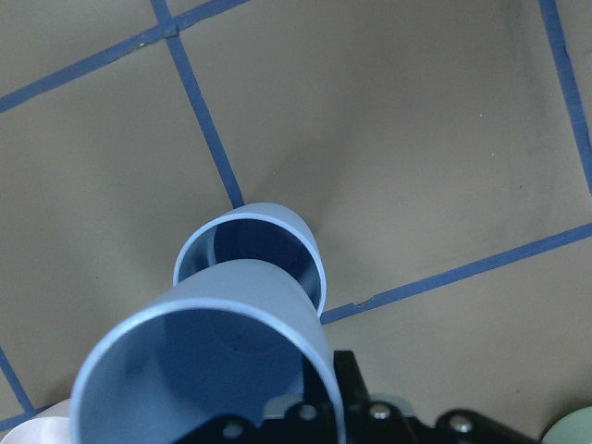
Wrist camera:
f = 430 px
**Depth reading at the spot at pixel <154, 38> (cm)? Leave out the unit.**
29.6

**Compute the depth of the spot at pixel <291, 119> in camera coordinates. In cm, please. Leave out the unit.**
30.2

**farther from camera: the spot at pixel <196, 328> or the spot at pixel <332, 248>?**
spot at pixel <332, 248>

**Given 14 centimeters, is the spot at pixel <225, 81> nearer the camera than that? Write 1 for yes and 0 for no.**
0

**distance camera the spot at pixel <501, 378>
In cm, please. Leave out the unit.**
33.2

